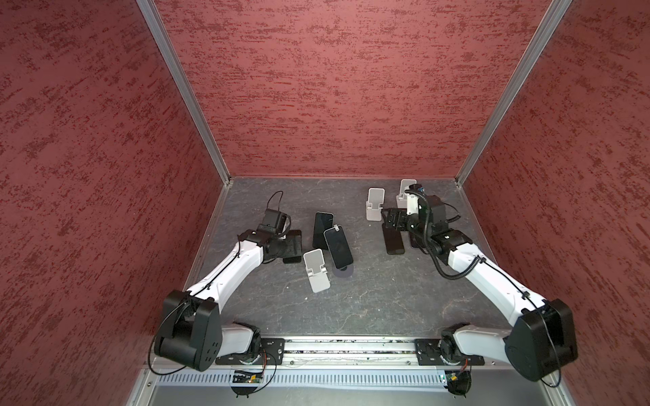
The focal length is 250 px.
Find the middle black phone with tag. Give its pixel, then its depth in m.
(393, 240), 1.014 m
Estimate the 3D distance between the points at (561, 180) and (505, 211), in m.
0.253
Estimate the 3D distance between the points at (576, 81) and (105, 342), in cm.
142.1
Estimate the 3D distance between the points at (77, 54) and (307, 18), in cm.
57.0
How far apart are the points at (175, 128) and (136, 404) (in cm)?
84.6
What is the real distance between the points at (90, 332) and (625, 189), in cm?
128.5
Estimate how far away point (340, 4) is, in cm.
71.1
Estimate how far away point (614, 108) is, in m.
0.589
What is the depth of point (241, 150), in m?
1.134
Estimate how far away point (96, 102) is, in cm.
57.8
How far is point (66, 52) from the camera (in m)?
0.515
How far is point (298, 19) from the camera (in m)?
0.736
